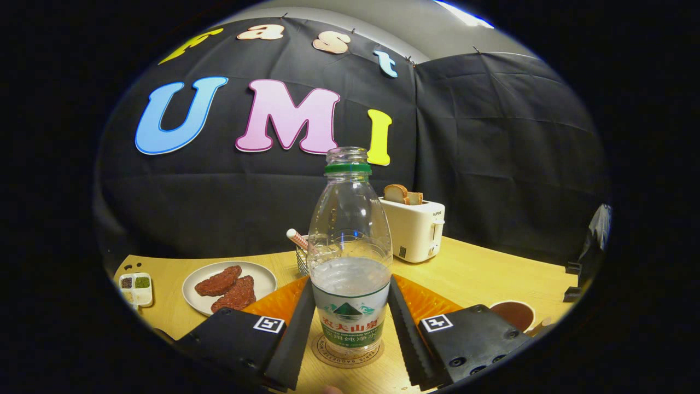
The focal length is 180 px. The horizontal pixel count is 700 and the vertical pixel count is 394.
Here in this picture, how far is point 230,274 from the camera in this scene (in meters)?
0.28

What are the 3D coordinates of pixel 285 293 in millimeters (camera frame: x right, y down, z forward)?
(-50, 73, 107)

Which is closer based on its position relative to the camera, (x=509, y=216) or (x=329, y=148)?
(x=329, y=148)

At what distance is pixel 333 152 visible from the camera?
0.11m

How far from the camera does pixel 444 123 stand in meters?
0.88

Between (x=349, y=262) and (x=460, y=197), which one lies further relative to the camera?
(x=460, y=197)

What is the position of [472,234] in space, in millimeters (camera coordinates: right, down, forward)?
(636, 189, 817)

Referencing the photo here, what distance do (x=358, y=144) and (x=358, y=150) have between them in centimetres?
61.2

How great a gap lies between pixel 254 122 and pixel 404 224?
523 millimetres

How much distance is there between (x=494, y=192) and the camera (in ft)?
2.39

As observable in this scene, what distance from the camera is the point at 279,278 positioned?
1.072 ft

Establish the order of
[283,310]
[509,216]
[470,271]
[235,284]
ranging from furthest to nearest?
[509,216] → [470,271] → [235,284] → [283,310]

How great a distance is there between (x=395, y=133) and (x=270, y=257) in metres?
0.83

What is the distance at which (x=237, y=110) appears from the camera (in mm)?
359

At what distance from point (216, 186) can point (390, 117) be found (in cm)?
82.7

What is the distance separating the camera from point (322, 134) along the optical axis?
1.841ft

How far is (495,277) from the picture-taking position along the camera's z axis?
0.31 meters

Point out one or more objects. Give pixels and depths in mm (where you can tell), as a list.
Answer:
- orange mat (432,302): 89 mm
- clear plastic bottle (350,257)
- round cork coaster (328,354)
- white cup (514,314)
- small seasoning tray (136,288)
- grey plate (262,280): 295 mm
